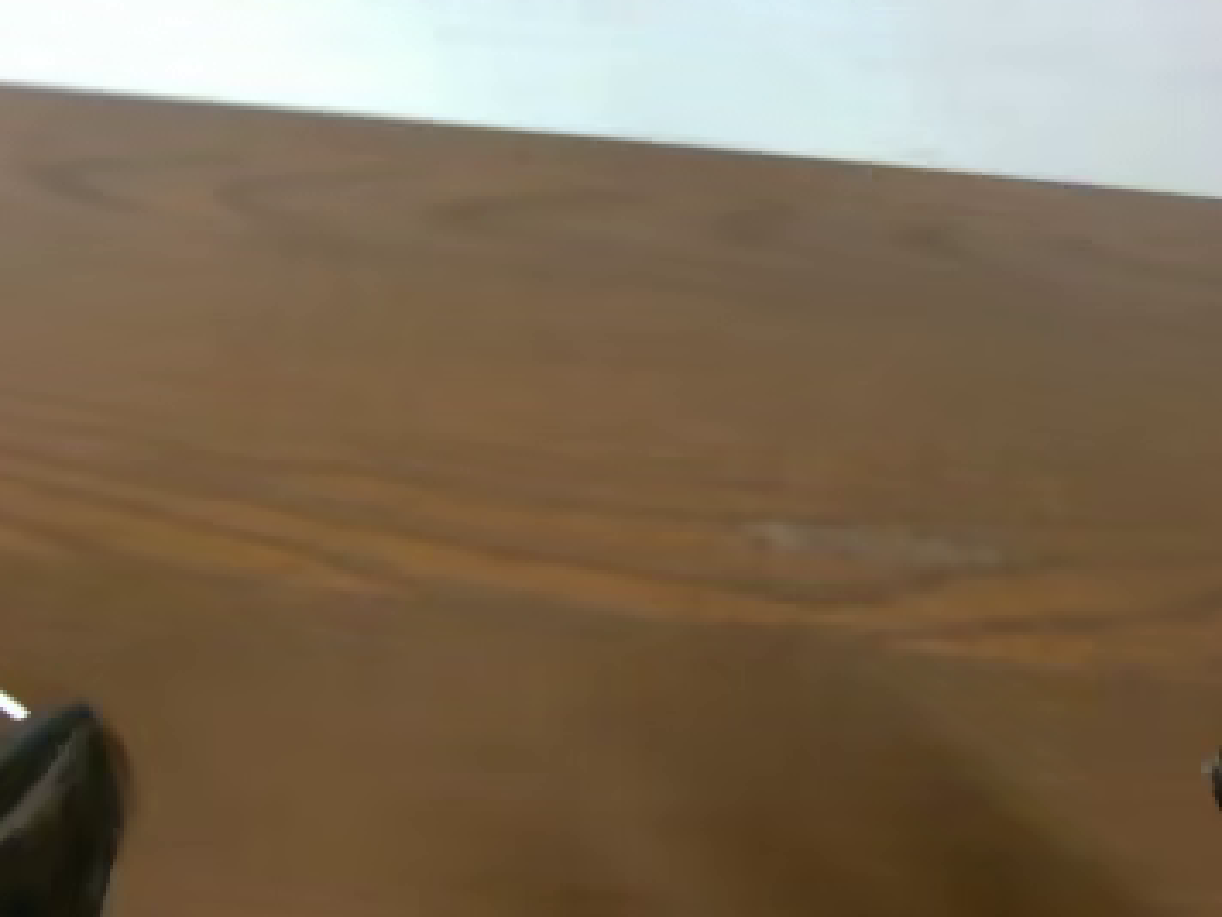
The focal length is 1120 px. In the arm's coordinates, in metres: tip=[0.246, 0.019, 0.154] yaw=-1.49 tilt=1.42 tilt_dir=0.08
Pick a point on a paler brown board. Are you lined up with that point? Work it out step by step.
Paler brown board: pixel (657, 534)
Going straight down, the gripper lands: below the picture
Offset right in the picture ≈ 0.011 m
Offset up in the picture ≈ 0.218 m
Picture right, in the arm's axes = (cos(yaw), sin(yaw)) = (cos(-1.49), sin(-1.49)) = (0.081, -0.997)
Picture up, in the arm's axes = (-sin(yaw), cos(yaw)) = (0.997, 0.081)
Move = offset right · picture right + offset up · picture up = 0.011 · (0.081, -0.997) + 0.218 · (0.997, 0.081) = (0.218, 0.007) m
Goal = tip + move = (0.246, 0.019) + (0.218, 0.007) = (0.464, 0.026) m
Length of the move = √(0.218² + 0.007²) = 0.218 m
Lined up (within 0.02 m)? 0.218 ≥ 0.02, so no
